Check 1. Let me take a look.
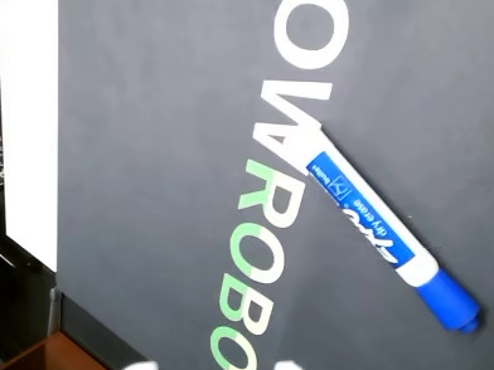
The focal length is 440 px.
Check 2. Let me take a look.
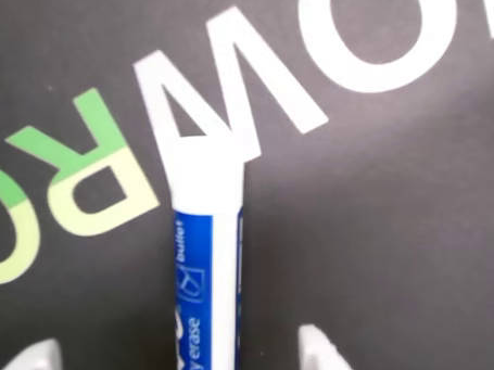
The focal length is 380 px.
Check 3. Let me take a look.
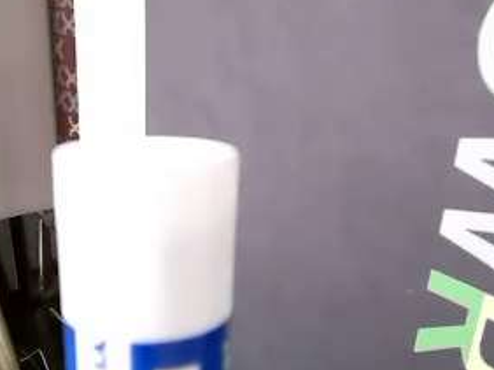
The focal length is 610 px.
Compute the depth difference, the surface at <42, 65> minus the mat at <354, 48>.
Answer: 512 mm
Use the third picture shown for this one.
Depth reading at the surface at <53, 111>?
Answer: 768 mm
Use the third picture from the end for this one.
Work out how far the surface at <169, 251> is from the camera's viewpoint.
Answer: 320 mm
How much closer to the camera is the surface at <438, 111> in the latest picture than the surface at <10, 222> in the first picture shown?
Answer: 240 mm
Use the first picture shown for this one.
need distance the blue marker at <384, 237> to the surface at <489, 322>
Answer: 63 mm
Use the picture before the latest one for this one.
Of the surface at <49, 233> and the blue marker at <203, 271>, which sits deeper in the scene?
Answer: The surface at <49, 233>
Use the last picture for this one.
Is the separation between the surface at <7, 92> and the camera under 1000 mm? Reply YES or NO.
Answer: YES
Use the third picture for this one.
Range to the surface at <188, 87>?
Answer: 306 mm
